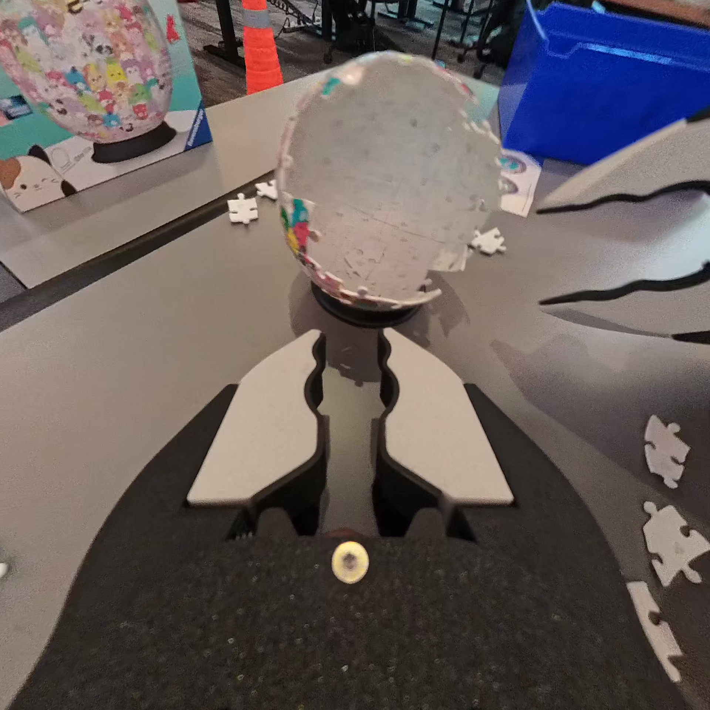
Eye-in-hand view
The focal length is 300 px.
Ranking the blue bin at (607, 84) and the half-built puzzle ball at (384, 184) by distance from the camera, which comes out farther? blue bin
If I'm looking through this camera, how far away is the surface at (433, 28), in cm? 311.4
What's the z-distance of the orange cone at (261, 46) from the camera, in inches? 53.6
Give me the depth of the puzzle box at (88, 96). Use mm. 237
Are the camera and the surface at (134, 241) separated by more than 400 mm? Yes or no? No
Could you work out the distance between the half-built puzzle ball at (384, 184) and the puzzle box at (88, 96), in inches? 10.5
